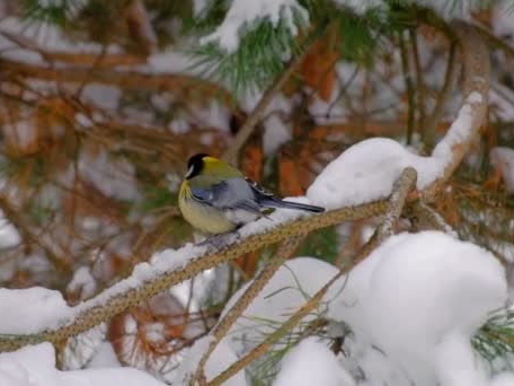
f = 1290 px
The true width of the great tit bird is 6.3cm.
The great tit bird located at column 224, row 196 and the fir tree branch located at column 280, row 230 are 15.7cm apart.
